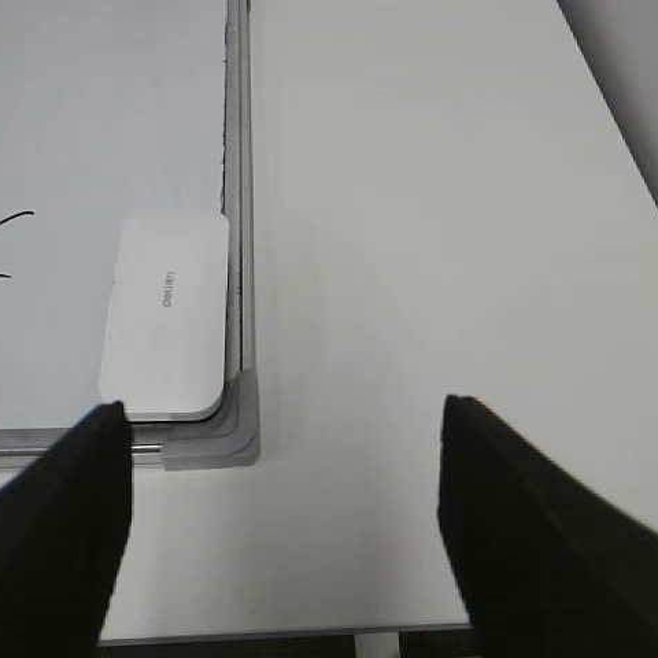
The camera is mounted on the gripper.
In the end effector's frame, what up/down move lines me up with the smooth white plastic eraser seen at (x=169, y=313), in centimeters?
down: 7.8
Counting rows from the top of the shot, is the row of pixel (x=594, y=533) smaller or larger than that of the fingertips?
larger
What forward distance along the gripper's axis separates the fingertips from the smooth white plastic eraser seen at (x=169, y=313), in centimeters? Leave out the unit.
22.3
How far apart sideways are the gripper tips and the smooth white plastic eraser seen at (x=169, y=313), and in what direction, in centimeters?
left: 5.7
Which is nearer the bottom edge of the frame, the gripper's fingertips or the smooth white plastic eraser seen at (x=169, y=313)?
the gripper's fingertips
